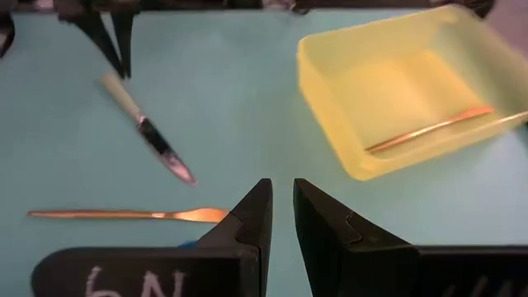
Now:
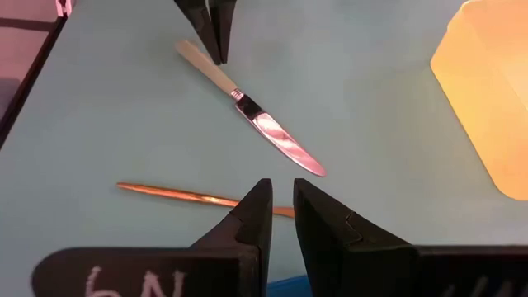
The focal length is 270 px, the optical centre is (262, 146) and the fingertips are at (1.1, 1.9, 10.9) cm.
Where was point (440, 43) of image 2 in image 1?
[300, 71]
